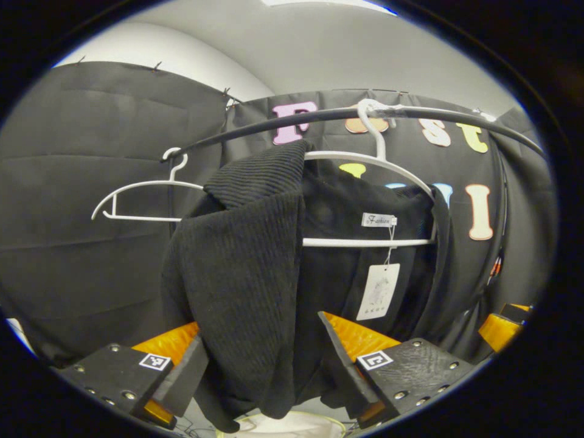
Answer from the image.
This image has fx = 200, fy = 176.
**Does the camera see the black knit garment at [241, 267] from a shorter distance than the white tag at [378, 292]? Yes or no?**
yes

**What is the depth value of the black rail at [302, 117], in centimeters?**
about 24.5 centimeters

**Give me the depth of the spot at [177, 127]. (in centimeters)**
about 85.8 centimeters

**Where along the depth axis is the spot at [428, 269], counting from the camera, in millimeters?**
about 226 millimeters

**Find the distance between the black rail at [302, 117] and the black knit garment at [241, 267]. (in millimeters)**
about 246 millimeters

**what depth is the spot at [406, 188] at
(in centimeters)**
about 24.3 centimeters

